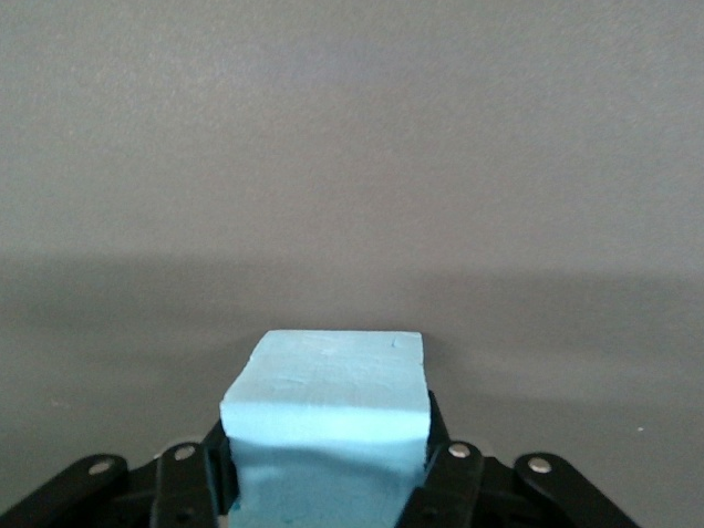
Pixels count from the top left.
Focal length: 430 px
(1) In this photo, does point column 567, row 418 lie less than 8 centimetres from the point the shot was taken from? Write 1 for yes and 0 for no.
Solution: 0
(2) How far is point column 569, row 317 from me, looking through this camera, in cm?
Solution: 16.9 centimetres
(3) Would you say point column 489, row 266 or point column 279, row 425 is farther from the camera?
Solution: point column 489, row 266
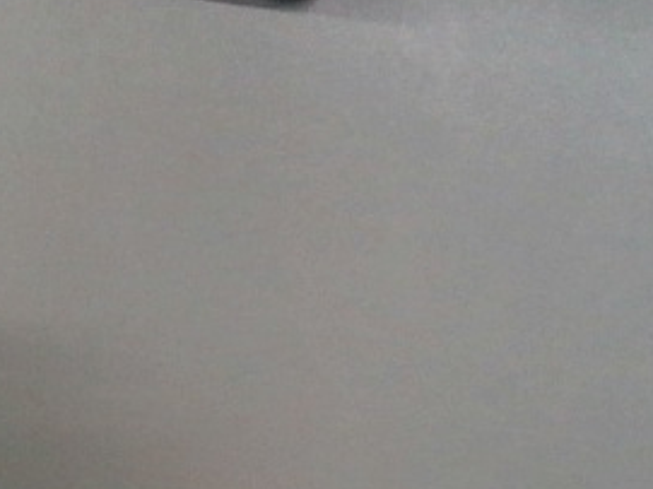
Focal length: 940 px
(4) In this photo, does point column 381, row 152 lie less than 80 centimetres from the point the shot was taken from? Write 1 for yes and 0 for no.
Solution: 1
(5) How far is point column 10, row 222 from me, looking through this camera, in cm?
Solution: 52.7 centimetres
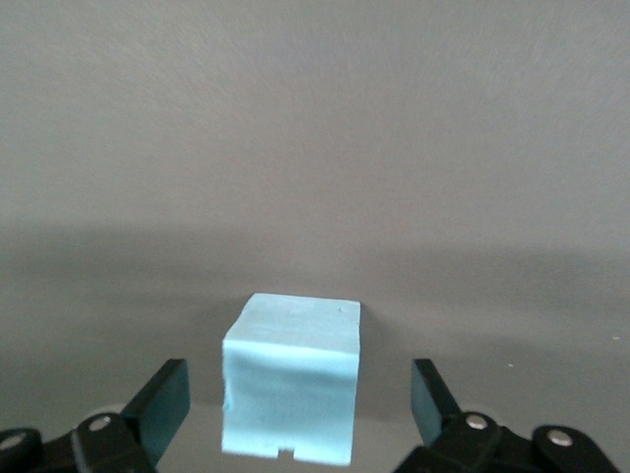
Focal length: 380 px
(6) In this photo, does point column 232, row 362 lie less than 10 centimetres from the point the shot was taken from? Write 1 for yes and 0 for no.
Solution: 0
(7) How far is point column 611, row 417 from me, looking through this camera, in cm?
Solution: 22.3 centimetres
